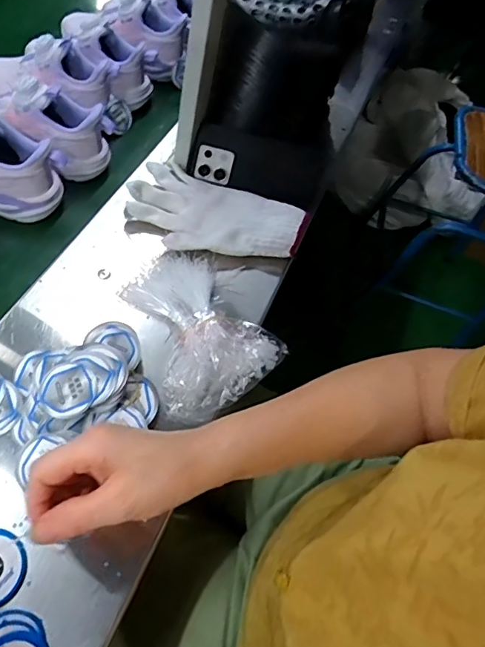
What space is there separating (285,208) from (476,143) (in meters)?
0.816

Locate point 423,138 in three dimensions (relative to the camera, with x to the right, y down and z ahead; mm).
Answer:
(599, -625, 1574)

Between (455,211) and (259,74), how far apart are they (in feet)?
3.934

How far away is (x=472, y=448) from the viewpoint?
30.7cm

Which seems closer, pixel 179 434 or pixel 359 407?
pixel 179 434

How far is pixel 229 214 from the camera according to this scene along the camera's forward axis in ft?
1.882

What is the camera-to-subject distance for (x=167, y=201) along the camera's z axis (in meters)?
0.564

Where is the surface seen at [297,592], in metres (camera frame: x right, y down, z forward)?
(0.036, 0.181, 0.355)

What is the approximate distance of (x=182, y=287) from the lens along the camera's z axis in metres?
0.504

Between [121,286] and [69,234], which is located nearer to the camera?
[121,286]

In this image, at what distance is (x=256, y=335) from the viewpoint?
0.491 m

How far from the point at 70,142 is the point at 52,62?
126mm

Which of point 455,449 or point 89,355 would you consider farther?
point 89,355

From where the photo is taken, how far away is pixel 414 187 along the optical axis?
1541 mm

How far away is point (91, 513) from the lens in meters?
0.301

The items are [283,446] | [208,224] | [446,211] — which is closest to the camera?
[283,446]

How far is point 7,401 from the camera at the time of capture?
1.404 ft

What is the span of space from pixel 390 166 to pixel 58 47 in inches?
48.32

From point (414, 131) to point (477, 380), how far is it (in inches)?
57.43

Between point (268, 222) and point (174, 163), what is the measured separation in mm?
150

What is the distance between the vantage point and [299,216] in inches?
22.24

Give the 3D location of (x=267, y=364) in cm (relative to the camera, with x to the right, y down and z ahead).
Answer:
(2.3, 3.8, 48.6)

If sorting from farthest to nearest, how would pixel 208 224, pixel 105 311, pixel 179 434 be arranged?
pixel 208 224 > pixel 105 311 > pixel 179 434
